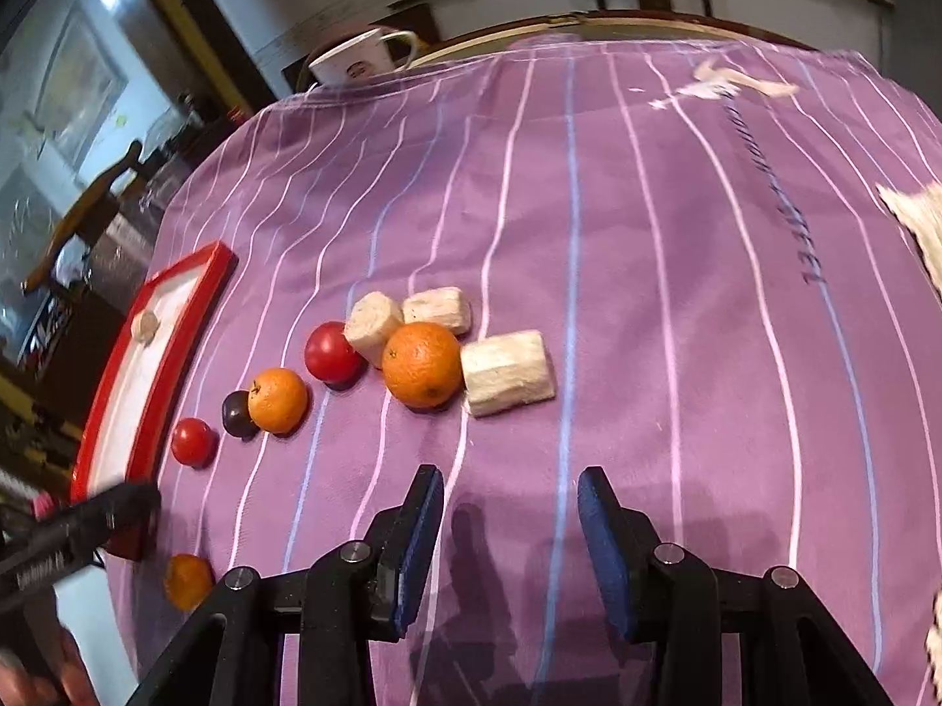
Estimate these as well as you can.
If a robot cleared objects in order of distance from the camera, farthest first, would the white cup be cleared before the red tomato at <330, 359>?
yes
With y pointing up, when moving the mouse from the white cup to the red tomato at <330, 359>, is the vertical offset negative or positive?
negative
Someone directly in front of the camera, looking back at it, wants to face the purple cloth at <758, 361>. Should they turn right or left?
left
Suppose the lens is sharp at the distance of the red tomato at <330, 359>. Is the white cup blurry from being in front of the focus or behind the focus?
behind the focus
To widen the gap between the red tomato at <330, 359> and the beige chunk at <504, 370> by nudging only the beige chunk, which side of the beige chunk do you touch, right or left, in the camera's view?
left
